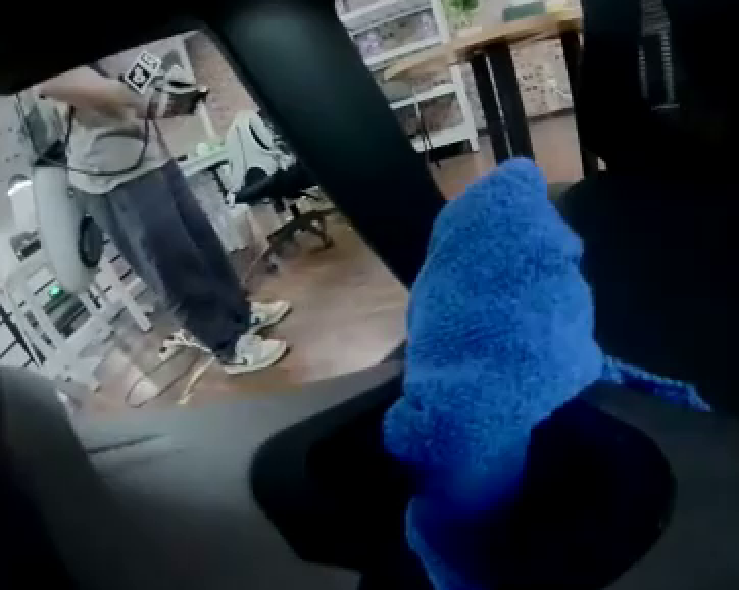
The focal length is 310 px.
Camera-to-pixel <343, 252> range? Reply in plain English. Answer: The camera sees pixel <343, 252> at a depth of 1.68 meters.
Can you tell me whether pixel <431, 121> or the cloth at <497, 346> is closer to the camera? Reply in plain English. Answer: In the depth comparison of pixel <431, 121> and the cloth at <497, 346>, the closer one is the cloth at <497, 346>.
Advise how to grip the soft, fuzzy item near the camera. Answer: Pinch a thick fold firmly
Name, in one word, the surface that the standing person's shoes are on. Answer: Floor
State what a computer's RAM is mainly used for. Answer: Temporarily storing data in use
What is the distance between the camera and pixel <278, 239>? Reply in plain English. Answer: Seen from the camera, pixel <278, 239> lies at a depth of 2.07 meters.
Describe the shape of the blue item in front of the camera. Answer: It is an irregular, bunched-up lump with a rounded, narrower top.
